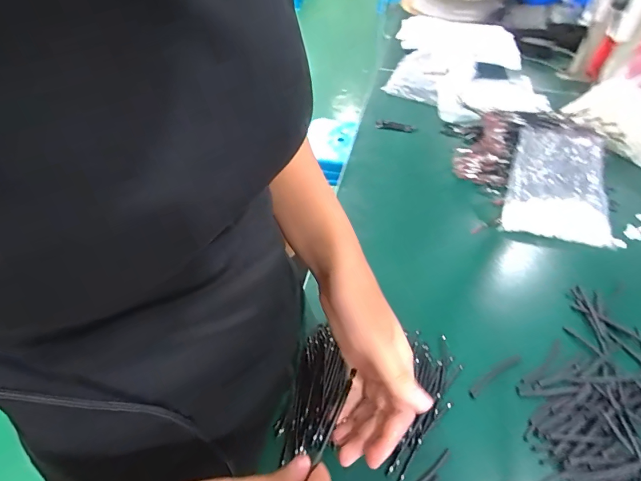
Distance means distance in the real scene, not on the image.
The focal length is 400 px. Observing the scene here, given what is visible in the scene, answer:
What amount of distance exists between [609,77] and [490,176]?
49.6 centimetres

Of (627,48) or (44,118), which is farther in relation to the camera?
(627,48)

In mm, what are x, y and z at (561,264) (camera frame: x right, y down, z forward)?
(456, 48, 770)

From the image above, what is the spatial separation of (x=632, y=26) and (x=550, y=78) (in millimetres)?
361

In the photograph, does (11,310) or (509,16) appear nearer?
(11,310)

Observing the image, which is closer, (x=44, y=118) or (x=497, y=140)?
(x=44, y=118)

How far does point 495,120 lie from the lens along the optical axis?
94.5cm

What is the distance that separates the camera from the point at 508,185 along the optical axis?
0.86 metres

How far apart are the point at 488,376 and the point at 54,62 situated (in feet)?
2.10

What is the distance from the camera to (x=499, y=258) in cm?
79.0

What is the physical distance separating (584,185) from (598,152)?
7.8 centimetres

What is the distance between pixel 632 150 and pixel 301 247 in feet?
3.38

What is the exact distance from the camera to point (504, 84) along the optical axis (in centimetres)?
129.4

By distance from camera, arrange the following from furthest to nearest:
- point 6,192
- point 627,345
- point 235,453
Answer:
point 627,345 → point 235,453 → point 6,192

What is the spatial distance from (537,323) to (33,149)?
0.74 meters

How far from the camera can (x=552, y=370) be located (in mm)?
607

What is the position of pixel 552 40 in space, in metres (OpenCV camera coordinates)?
(0.798, -0.685, 1.439)

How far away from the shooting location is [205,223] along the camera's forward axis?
0.20m

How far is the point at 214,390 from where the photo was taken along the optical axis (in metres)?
0.29

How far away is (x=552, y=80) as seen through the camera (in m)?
1.36

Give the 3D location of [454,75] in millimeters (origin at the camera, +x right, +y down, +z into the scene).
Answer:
(399, -493, 1235)

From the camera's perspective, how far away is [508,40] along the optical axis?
1328 mm

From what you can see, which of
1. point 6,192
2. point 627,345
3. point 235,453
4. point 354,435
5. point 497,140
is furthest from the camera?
point 497,140
